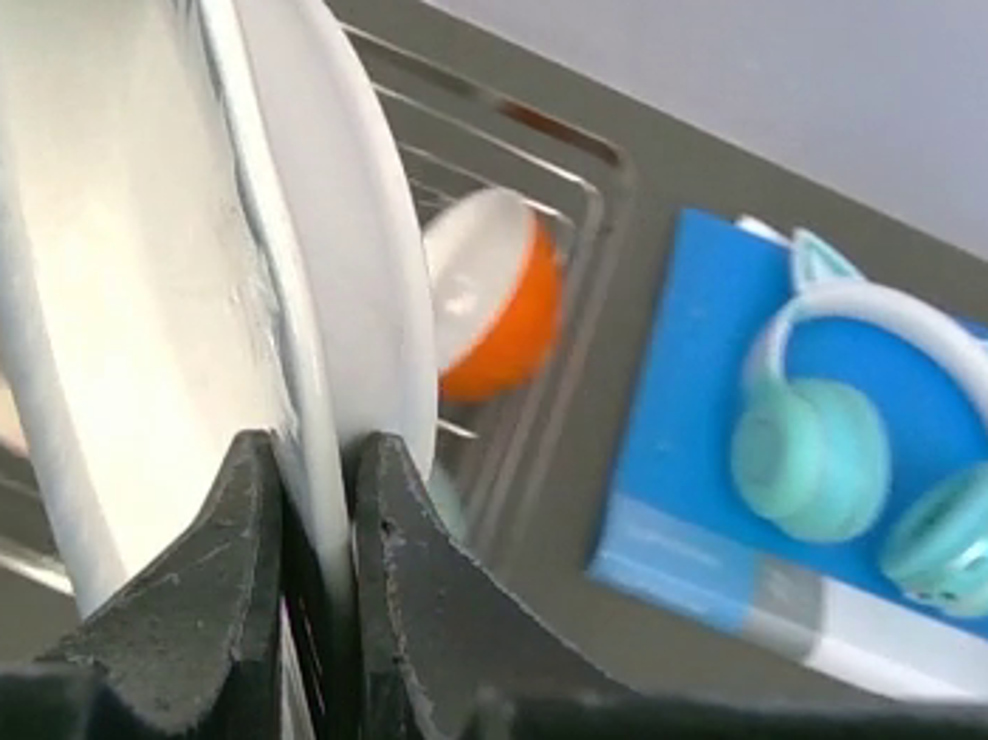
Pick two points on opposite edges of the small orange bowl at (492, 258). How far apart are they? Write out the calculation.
Physical span ≈ 10.2 cm
Opposite edges: (485, 191), (506, 388)
Span in the image = √((506 − 485)² + (388 − 191)²) = 198 px
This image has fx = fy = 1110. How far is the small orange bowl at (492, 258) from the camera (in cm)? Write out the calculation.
Depth = focal length × physical span / span in the image = 1110 × 10.2 / 198 = 57.2 cm
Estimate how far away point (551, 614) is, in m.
0.58
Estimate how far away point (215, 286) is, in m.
0.22
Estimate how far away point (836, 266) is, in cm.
66.3
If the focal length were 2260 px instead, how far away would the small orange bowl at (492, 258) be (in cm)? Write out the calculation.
Depth = focal length × physical span / span in the image = 2260 × 10.2 / 198 = 116.4 cm
